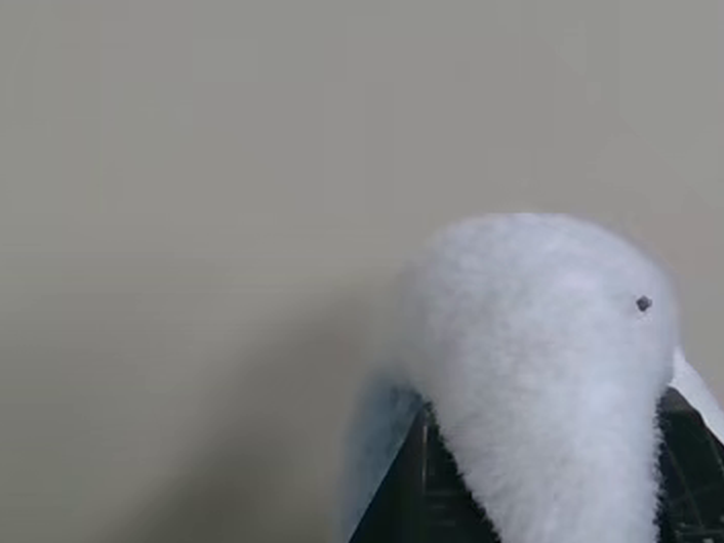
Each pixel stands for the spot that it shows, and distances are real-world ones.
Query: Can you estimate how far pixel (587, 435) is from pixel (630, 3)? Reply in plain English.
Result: Measured in 3D, the distance from pixel (630, 3) to pixel (587, 435) is 9.3 inches.
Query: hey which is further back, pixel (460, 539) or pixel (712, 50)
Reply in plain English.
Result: Of pixel (460, 539) and pixel (712, 50), the more distant from the viewpoint is pixel (712, 50).
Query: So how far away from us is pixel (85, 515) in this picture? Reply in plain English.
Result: The picture puts pixel (85, 515) at a depth of 5.6 inches.
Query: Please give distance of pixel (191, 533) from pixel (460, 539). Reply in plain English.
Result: Between pixel (191, 533) and pixel (460, 539), the distance is 3.5 inches.
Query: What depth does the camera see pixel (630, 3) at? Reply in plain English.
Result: Pixel (630, 3) has a depth from the camera of 10.4 inches.
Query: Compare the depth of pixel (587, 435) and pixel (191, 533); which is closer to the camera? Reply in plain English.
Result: Looking at pixel (587, 435) and pixel (191, 533), the camera sits closer to pixel (587, 435).
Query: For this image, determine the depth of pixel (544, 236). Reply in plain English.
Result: The estimated depth of pixel (544, 236) from the camera is 3.3 inches.
